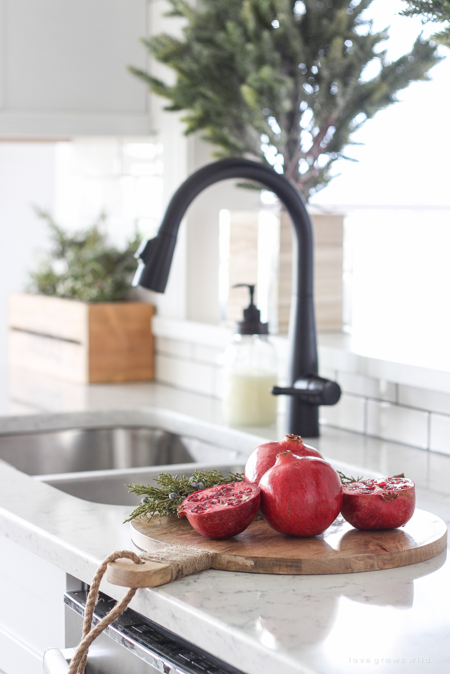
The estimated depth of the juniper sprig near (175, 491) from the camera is 1.47 m.
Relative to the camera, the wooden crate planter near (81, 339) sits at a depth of 2.55 m.
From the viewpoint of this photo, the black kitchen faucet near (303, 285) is 1.99 m away.
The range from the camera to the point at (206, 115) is 2.26 m.
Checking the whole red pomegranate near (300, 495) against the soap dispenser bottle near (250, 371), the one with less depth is the whole red pomegranate.
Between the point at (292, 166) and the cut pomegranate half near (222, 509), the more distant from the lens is the point at (292, 166).
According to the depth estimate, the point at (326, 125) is 2.18 m from the camera.
